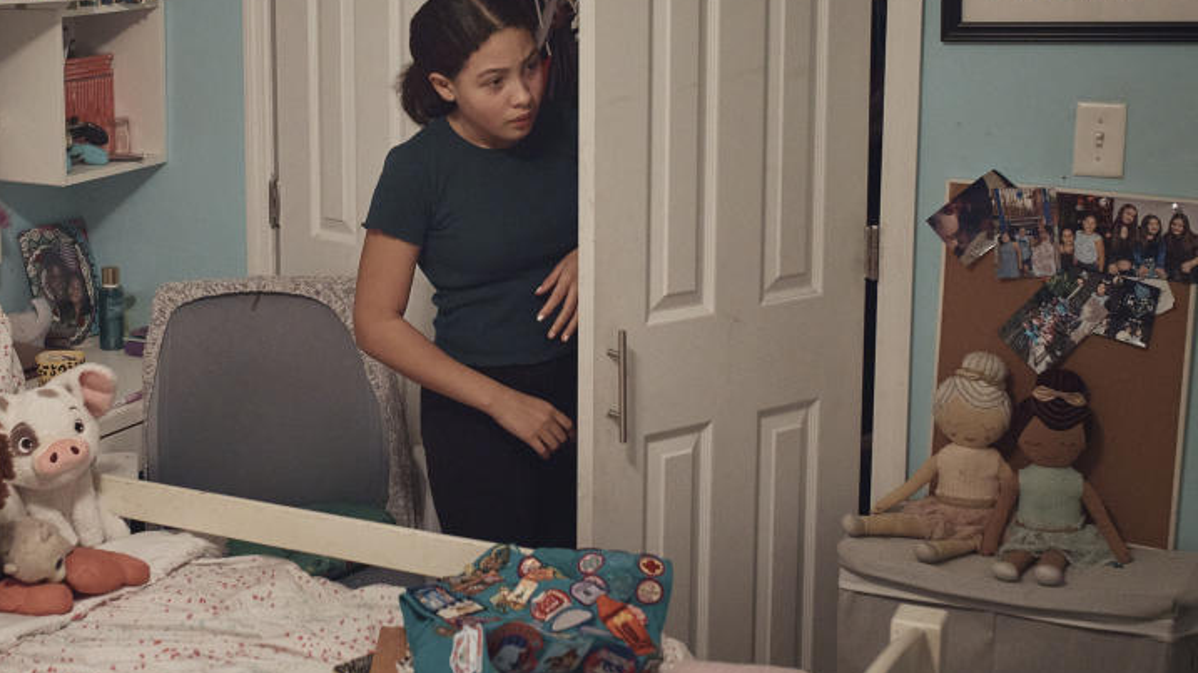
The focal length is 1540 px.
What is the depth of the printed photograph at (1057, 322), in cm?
251.6
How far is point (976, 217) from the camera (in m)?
2.590
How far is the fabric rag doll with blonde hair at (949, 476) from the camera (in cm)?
250.4
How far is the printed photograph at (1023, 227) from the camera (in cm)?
253.7
